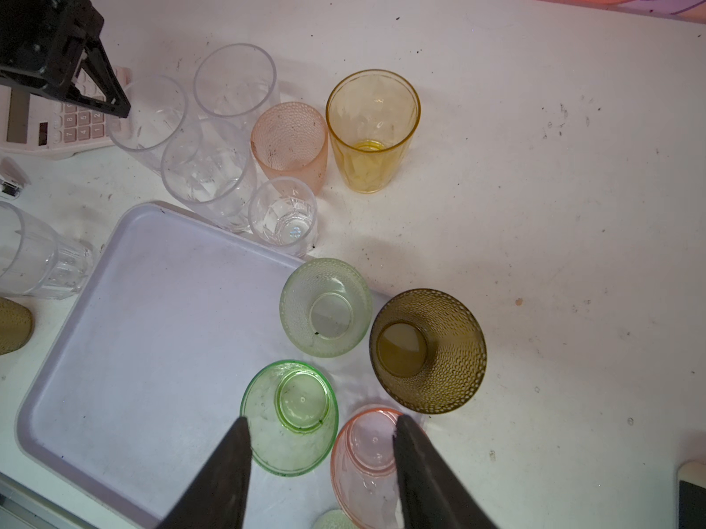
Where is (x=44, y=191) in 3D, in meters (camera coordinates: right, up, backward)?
(-0.402, 0.089, -0.339)

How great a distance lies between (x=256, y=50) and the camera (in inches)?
11.21

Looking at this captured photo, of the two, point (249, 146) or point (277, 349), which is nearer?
point (249, 146)

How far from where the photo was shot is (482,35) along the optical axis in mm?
405

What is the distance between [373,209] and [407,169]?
0.204 ft

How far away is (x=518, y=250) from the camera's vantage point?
33.2cm

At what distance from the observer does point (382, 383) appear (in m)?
0.201

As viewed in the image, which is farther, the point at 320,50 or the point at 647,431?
the point at 320,50

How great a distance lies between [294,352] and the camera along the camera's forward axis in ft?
0.974

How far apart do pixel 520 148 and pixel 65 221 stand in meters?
0.554

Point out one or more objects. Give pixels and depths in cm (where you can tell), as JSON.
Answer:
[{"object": "pale lavender tray", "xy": [150, 321], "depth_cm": 30.0}, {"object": "pink glass", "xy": [365, 453]}, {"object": "green glass", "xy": [290, 415]}]

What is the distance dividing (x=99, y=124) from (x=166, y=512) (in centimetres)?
42.6

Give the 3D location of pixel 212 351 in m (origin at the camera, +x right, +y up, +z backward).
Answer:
(-0.148, -0.086, -0.295)

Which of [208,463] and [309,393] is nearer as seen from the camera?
[208,463]

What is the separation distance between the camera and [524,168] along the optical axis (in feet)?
1.171

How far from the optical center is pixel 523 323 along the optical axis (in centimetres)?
31.3

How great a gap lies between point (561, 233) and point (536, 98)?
159mm

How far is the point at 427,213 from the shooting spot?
341 mm
